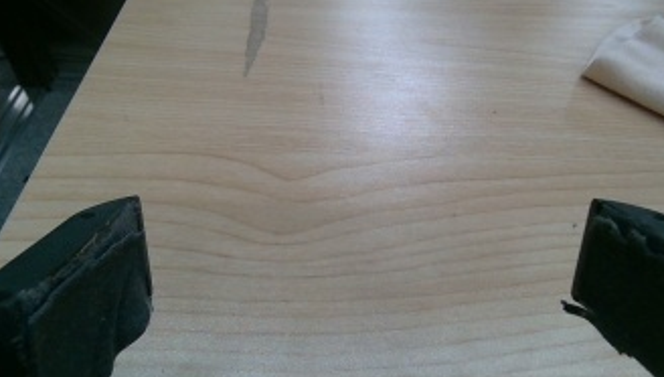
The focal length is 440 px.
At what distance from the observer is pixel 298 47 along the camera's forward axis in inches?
8.84

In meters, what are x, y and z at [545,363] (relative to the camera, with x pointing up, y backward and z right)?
(-0.049, -0.122, 0.060)

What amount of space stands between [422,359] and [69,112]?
0.530 ft

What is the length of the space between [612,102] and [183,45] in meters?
0.210

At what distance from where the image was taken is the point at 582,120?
0.205m

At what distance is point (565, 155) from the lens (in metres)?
0.186

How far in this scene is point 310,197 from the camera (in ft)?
0.513

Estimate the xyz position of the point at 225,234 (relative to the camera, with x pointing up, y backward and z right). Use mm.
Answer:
(-15, -142, -35)

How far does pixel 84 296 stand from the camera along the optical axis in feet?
0.215

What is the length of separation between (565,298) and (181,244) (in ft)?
0.400

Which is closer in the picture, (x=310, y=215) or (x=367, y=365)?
(x=367, y=365)

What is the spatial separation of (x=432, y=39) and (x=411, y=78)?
4.3cm

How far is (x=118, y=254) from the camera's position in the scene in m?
0.075

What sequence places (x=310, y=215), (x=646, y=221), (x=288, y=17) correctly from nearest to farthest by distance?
(x=646, y=221) < (x=310, y=215) < (x=288, y=17)

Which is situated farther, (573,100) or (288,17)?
(288,17)

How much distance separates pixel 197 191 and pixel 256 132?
1.48 inches

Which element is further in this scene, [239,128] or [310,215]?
[239,128]

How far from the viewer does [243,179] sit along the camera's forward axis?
0.521ft

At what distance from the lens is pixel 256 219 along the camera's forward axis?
147mm

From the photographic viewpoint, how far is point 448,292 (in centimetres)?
13.5

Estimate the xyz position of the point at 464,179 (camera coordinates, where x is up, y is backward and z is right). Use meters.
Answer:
(0.003, -0.171, 0.051)

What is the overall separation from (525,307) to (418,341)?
37 mm

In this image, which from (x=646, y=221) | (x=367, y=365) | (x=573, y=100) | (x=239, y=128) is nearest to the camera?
(x=646, y=221)
